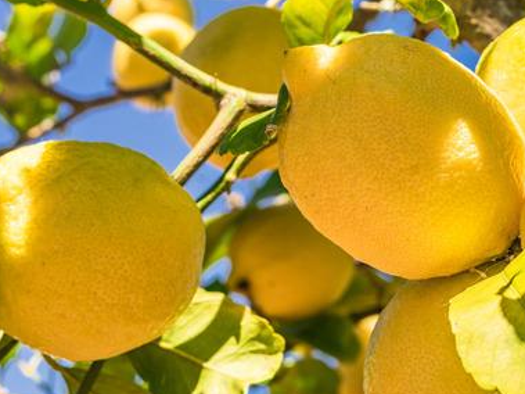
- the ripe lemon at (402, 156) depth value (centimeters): 52.4
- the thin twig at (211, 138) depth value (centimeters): 62.0
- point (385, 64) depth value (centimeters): 54.0
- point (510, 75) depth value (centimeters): 59.2
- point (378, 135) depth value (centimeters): 52.5
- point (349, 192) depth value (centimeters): 52.4
